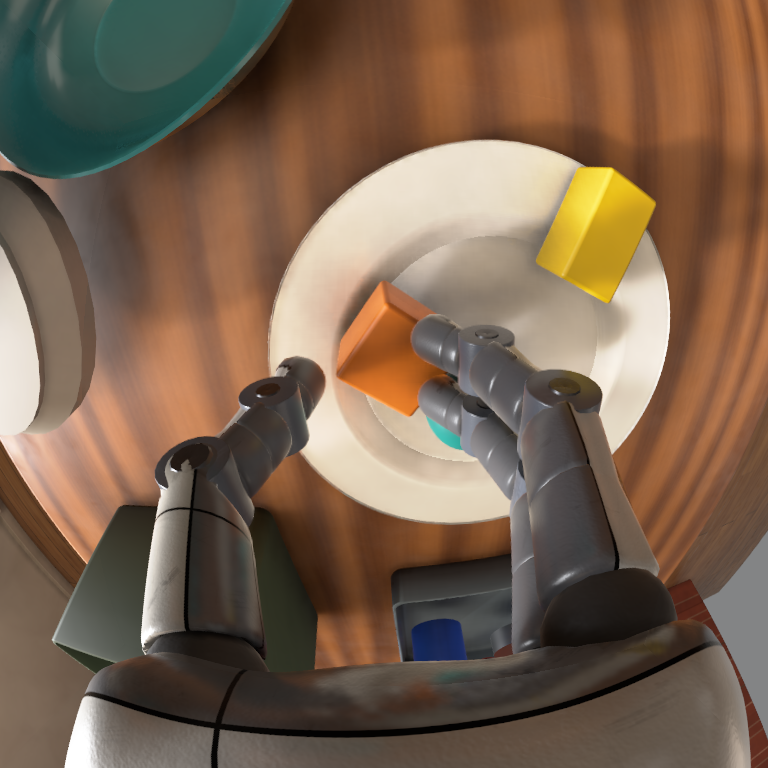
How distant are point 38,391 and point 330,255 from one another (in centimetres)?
14.4

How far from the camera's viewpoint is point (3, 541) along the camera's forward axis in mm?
1260

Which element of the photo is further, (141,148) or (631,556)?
(141,148)

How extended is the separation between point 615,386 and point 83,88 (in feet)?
1.07

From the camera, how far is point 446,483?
225 millimetres

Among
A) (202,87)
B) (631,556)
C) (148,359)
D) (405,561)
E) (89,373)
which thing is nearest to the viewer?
(631,556)

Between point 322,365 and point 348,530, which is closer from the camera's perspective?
point 322,365

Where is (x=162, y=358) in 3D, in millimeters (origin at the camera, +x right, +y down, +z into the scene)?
(-124, -14, 192)

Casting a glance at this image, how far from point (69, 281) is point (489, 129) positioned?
0.19m

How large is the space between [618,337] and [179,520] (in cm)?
21.1

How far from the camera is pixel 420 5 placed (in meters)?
0.11

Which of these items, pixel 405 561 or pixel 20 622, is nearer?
pixel 405 561

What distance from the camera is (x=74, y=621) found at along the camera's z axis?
15.1 centimetres

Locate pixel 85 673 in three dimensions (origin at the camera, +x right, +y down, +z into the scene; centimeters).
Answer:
(-202.4, 196.3, 150.6)

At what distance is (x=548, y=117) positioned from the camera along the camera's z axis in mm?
139

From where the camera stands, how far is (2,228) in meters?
0.09

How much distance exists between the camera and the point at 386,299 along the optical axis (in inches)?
5.22

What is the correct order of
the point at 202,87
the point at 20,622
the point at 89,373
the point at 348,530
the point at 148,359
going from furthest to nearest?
the point at 20,622
the point at 348,530
the point at 148,359
the point at 89,373
the point at 202,87

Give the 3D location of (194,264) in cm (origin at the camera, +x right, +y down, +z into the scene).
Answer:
(-9.4, -5.9, 16.8)

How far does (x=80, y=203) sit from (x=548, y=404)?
230mm

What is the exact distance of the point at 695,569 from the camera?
1875 mm

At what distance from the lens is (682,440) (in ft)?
0.79

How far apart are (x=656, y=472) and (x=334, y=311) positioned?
11.14 inches
